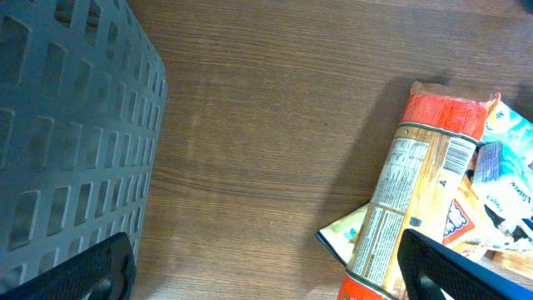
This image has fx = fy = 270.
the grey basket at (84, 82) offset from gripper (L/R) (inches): 4.4 to the left
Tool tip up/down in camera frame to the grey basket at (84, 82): up
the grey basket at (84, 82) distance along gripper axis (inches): 3.8
